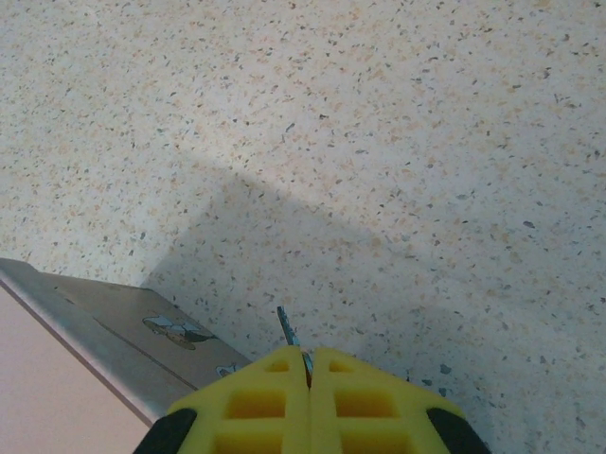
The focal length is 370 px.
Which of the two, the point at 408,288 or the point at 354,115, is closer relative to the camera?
the point at 408,288

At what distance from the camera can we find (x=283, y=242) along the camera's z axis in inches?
7.24

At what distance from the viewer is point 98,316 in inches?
5.11

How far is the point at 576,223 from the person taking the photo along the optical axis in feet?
0.49

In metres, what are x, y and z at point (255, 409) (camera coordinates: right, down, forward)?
(-0.010, 0.035, 0.073)

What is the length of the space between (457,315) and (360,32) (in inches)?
6.11

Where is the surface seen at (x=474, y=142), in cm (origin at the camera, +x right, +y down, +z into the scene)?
(7.8, -4.1, 16.9)

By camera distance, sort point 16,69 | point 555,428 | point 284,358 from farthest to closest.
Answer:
1. point 16,69
2. point 555,428
3. point 284,358

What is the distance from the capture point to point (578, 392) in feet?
0.44

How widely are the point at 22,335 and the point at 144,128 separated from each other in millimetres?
154

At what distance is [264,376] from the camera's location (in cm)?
7.5

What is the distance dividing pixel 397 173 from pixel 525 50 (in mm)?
83

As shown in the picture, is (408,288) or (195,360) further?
(408,288)

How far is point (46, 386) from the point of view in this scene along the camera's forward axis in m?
0.10

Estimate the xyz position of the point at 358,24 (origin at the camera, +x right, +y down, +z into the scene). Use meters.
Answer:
(0.030, -0.114, 0.203)

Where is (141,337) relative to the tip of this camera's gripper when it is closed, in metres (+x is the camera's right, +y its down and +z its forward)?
(-0.060, 0.004, 0.039)

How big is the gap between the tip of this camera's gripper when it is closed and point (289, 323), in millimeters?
81

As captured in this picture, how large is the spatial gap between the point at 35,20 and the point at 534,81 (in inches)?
14.07

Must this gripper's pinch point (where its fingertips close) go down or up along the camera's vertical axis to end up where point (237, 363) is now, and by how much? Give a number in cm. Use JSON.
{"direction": "down", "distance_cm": 2.3}

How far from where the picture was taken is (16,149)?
26.1cm

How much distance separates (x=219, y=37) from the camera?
231 mm

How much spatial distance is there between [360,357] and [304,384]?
9.5 cm

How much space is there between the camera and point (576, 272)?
145mm

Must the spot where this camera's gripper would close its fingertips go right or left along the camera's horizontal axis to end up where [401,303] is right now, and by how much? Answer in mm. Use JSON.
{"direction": "right", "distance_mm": 41}

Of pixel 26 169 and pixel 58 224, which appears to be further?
pixel 26 169

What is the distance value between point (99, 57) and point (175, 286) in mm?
182

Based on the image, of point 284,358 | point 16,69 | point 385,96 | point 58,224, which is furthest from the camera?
point 16,69
